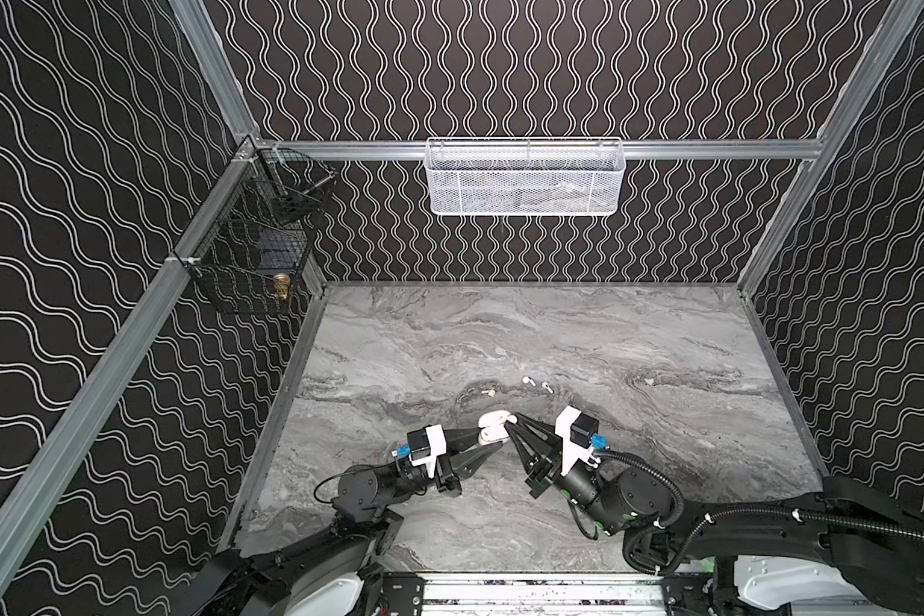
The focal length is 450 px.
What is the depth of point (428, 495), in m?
0.876
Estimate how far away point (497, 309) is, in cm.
118.2
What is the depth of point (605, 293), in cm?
121.7
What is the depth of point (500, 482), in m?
0.892
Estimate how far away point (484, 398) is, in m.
1.010
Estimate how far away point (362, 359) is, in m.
1.071
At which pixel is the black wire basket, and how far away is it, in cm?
(258, 239), 92.7 cm
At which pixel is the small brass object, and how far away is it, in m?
(281, 279), 0.836 m
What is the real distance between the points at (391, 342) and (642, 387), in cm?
61.2
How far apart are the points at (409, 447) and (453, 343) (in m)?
0.541
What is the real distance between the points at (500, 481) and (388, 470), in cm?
31.8
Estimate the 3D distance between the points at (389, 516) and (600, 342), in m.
0.657
